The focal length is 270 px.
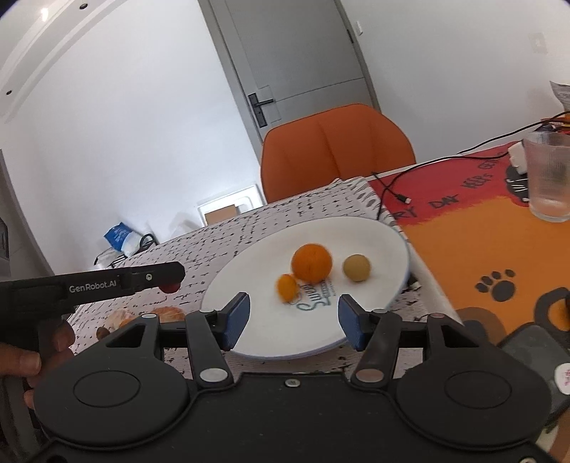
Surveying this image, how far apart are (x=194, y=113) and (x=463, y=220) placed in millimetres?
1740

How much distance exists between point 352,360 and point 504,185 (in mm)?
372

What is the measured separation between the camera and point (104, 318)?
35.5cm

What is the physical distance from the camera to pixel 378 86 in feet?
4.588

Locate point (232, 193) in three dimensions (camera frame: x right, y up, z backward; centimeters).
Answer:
(-42.0, 28.5, -179.8)

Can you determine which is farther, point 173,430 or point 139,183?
point 139,183

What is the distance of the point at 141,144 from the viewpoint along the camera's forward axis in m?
1.633

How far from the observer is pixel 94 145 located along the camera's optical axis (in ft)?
5.230

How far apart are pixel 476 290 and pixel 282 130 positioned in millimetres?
735

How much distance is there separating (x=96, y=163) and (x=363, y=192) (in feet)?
7.051

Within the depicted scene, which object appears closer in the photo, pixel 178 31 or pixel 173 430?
pixel 173 430

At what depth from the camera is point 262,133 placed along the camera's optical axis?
162.8cm

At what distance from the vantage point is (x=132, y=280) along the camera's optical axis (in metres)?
0.148

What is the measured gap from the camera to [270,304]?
0.884ft

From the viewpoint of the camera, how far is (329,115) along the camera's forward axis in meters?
0.807

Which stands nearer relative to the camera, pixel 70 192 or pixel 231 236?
pixel 231 236

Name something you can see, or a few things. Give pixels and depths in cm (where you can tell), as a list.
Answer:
- ribbed glass [549,175]
- smaller orange fruit [286,285]: 26.3 cm
- black cable [400,197]
- yellow-green round fruit [356,267]: 24.9 cm

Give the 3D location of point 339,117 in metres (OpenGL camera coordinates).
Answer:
(0.150, 0.380, -0.793)
